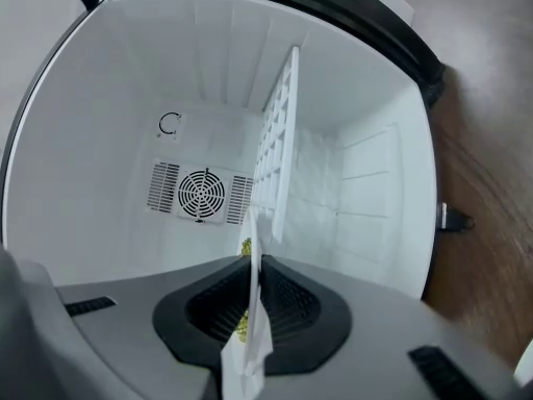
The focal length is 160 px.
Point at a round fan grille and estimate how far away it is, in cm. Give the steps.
Location: (200, 191)
Edges: (180, 204), (222, 183)
Size in the image = √((222 - 180)² + (204 - 183)²) = 47 px
True size ≈ 8.3 cm
Depth = focal length × true size / size in the image = 160 × 8.3 / 47 = 28.3 cm
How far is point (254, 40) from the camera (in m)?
0.145
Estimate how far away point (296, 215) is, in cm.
30.0
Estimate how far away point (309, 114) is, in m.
0.272
